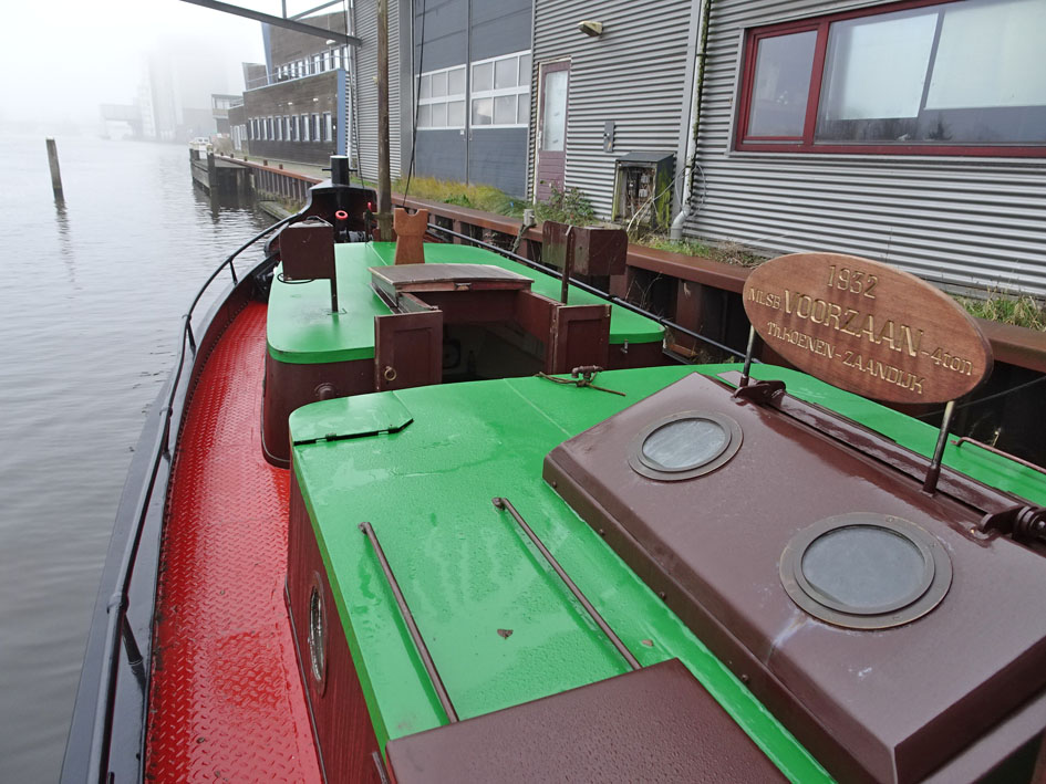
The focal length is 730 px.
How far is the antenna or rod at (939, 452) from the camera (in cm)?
147.3
